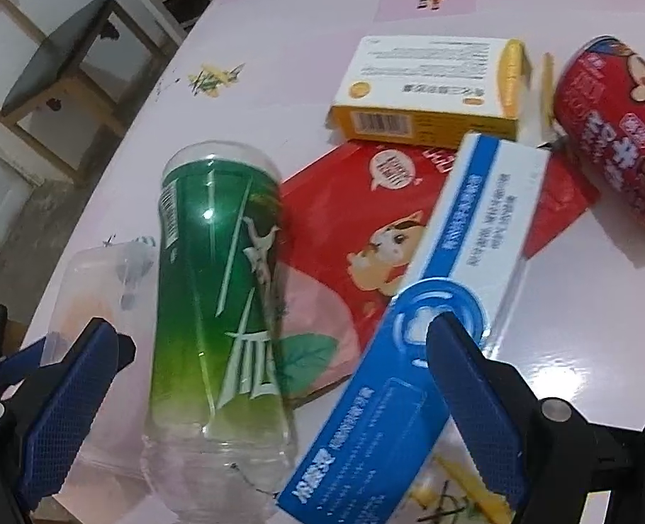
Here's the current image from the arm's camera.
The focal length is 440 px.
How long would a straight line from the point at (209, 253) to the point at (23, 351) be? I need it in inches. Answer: 7
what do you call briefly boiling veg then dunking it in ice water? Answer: blanching
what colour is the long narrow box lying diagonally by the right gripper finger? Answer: It's blue and white.
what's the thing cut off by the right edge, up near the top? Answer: a drink can
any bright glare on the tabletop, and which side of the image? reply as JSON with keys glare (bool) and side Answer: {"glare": true, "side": "right"}
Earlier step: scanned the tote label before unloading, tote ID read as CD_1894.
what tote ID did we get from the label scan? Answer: The tote ID was CD_1894.
